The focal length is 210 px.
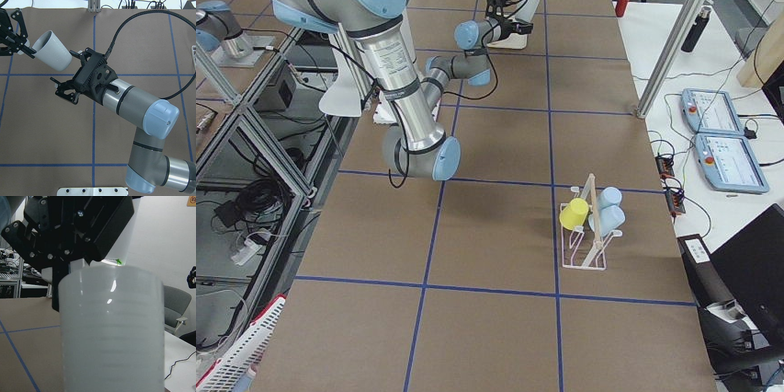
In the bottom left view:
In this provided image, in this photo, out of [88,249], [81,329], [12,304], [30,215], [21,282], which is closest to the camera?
[81,329]

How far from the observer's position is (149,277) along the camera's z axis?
0.123 meters

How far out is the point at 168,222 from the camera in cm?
282.5

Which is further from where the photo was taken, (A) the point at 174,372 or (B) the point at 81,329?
(A) the point at 174,372

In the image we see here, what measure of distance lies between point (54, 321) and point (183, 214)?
2354mm

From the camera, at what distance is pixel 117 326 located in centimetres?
10.9

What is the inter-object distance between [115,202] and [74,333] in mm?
122

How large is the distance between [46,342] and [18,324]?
19.0 cm

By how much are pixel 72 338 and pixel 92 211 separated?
120mm

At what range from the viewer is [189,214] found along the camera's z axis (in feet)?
8.550

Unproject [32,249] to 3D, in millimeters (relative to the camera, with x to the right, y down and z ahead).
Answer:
(-63, -43, 193)

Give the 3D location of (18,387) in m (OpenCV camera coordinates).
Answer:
(-0.229, 0.269, 0.570)

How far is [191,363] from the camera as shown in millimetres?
1138

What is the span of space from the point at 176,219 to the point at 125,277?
2.952 meters

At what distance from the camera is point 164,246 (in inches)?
113.18

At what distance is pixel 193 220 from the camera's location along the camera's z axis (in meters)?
2.570

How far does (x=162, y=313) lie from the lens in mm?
131

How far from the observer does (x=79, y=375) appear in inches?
4.42

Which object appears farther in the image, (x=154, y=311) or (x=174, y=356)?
(x=174, y=356)

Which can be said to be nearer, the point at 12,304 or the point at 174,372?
the point at 174,372

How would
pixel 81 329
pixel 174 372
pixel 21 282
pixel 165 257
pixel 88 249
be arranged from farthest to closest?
pixel 165 257 > pixel 21 282 > pixel 174 372 > pixel 88 249 > pixel 81 329

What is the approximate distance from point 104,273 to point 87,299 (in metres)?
0.017

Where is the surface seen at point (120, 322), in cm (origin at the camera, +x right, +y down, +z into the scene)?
(1.2, 1.5, 11.0)
